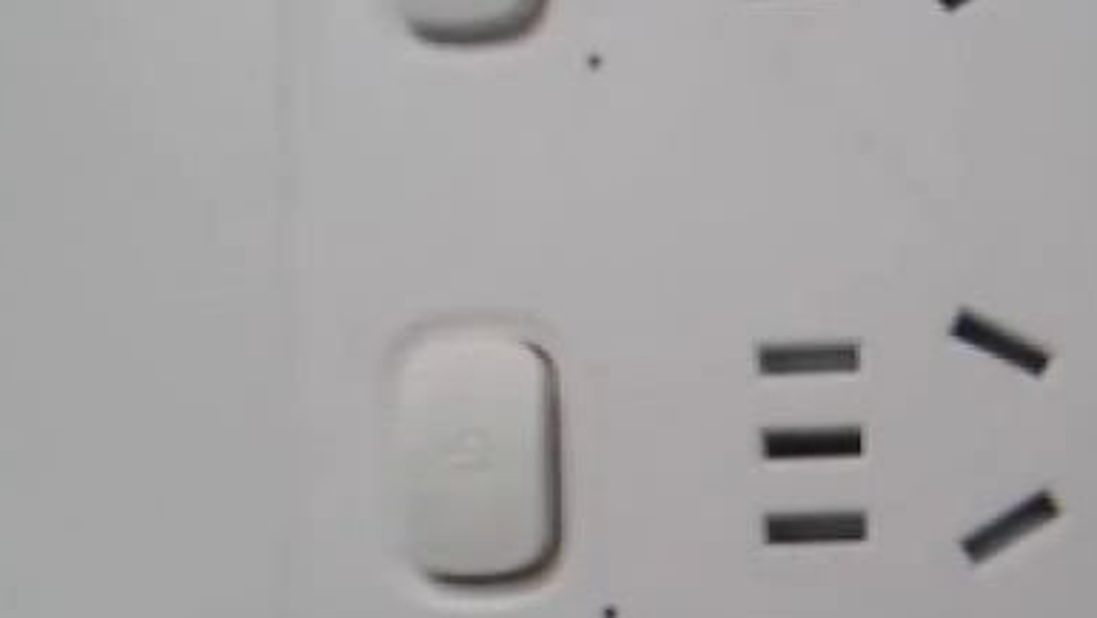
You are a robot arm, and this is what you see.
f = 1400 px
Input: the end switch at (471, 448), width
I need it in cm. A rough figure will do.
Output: About 1 cm.
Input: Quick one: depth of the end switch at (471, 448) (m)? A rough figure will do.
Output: About 0.10 m.
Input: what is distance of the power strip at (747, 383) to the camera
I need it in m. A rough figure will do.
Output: About 0.10 m.
